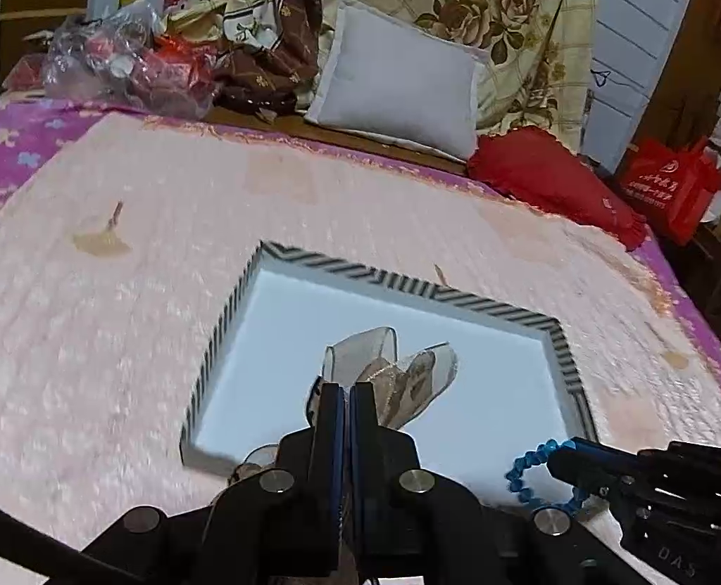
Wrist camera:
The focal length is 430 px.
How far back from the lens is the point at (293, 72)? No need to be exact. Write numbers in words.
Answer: eighty-four centimetres
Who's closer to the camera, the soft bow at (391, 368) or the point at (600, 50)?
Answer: the soft bow at (391, 368)
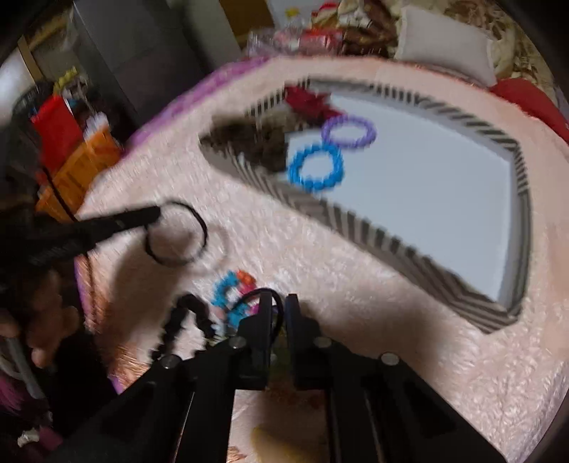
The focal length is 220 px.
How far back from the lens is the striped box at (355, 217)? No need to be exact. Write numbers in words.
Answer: twelve centimetres
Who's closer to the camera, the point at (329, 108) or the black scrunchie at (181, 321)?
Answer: the black scrunchie at (181, 321)
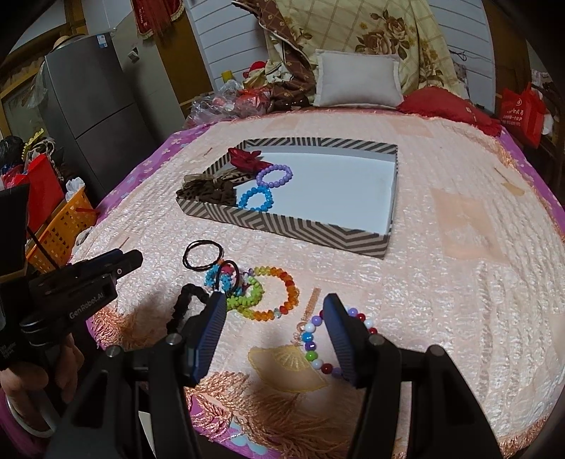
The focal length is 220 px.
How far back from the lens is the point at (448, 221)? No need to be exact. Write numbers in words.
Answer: twenty-two centimetres
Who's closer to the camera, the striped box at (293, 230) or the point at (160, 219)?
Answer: the striped box at (293, 230)
